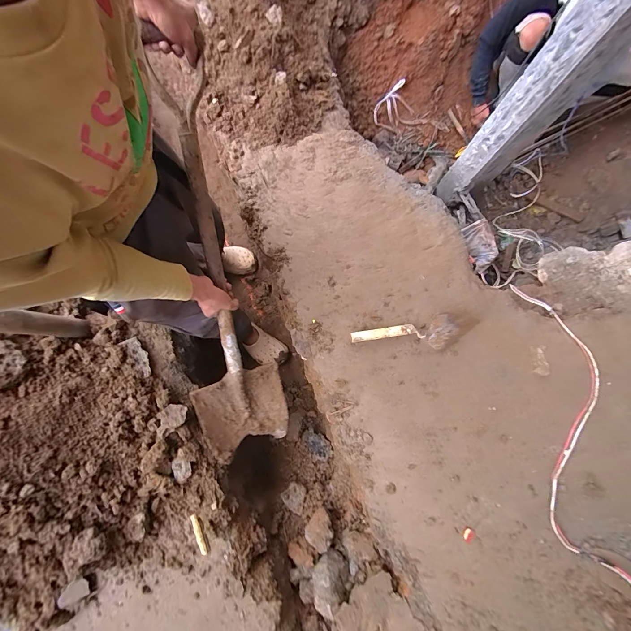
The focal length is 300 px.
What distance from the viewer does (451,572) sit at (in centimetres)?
69.9

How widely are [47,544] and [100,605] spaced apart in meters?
0.207

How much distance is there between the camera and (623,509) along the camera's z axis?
0.704 metres

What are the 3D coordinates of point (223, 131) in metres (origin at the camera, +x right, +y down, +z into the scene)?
(-0.291, -0.582, 0.942)

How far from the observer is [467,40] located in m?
1.326

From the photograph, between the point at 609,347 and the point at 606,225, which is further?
the point at 606,225

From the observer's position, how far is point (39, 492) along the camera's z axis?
1.949ft

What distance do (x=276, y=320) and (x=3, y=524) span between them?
0.888 m

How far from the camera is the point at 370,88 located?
54.63 inches

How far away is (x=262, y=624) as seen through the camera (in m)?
0.702

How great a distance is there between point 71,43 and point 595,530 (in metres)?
1.145

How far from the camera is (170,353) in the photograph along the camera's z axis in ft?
2.637

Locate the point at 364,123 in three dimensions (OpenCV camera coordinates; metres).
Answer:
(0.235, -0.930, 1.444)

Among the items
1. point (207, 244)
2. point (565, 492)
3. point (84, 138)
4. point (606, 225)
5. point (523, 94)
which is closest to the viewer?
point (84, 138)

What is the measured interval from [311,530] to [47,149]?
96.8 centimetres

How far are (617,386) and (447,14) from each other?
1.572 metres

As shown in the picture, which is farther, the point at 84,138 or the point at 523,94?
the point at 523,94

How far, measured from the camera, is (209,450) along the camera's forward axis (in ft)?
2.513

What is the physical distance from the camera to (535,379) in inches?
29.62

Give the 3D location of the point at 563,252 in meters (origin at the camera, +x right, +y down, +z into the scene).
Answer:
(0.863, -0.219, 1.038)

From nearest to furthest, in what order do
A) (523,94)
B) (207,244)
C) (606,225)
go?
(207,244) < (523,94) < (606,225)

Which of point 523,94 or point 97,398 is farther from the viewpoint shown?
point 523,94

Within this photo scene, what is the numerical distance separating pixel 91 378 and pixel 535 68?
142.7 cm
